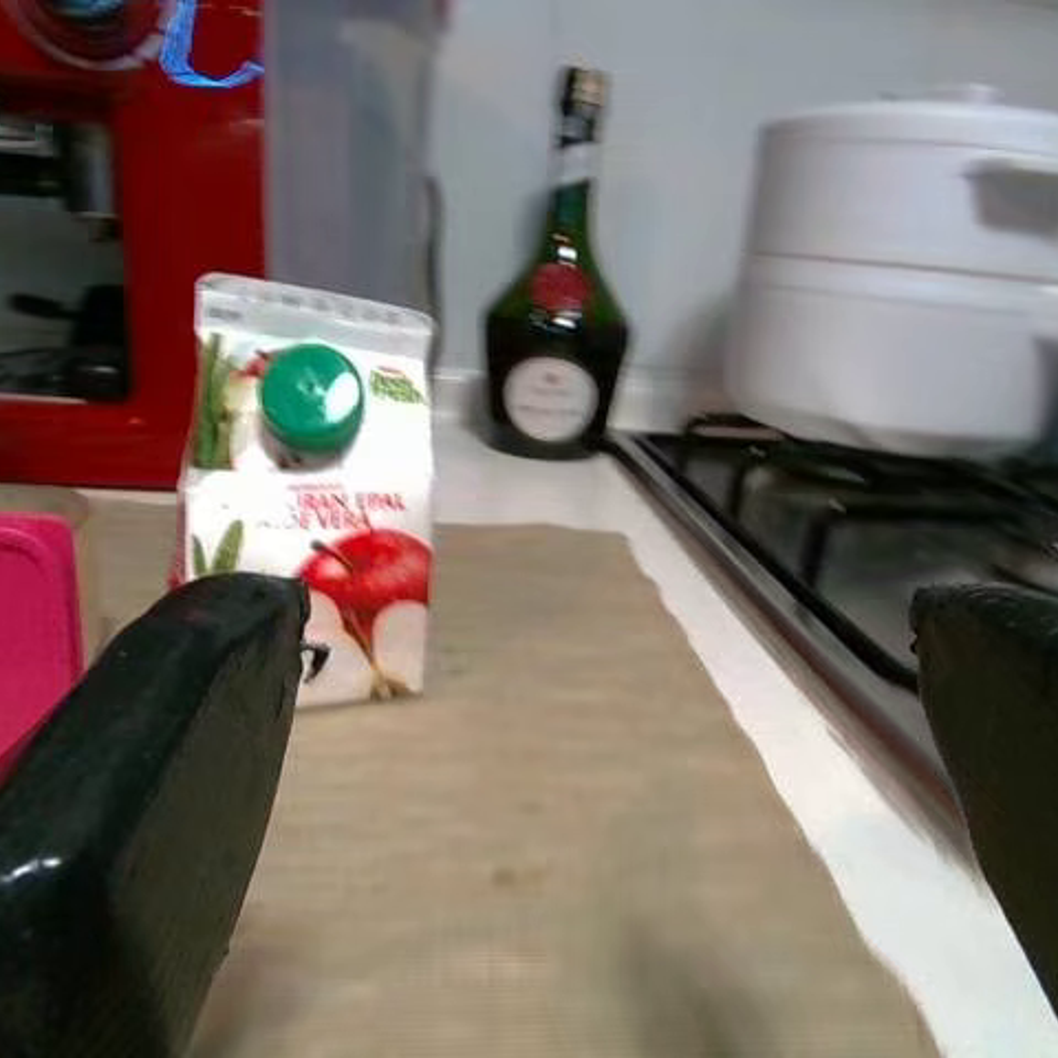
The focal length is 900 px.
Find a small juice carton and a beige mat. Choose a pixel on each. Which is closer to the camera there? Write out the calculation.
Small juice carton: pixel (309, 516), depth ~ 23.9 cm
Beige mat: pixel (525, 816), depth ~ 21.4 cm
Depths: 21.4 < 23.9
Closer to the camera: beige mat
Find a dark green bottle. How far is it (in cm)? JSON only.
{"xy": [558, 300], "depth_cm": 56.0}
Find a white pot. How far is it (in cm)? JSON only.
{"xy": [924, 254], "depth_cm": 43.9}
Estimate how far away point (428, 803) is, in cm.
21.5
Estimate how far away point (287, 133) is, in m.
0.41
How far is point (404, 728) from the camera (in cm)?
24.6
